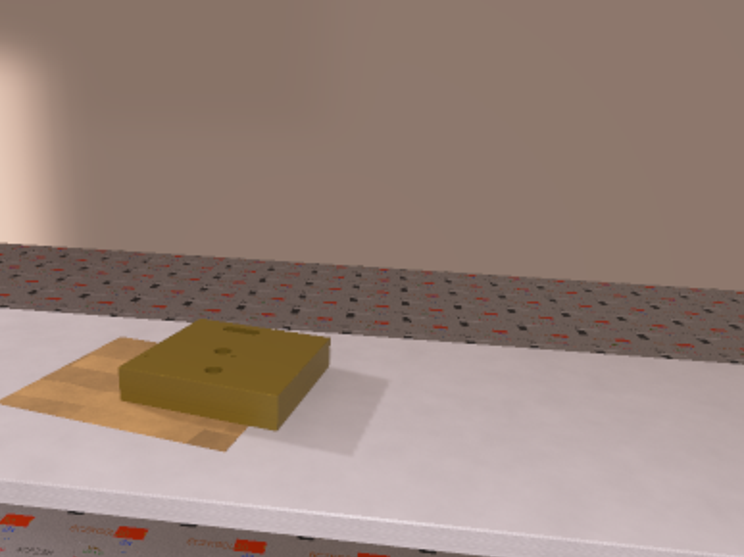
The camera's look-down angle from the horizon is 14 deg.
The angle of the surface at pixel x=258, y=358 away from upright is 90 deg.
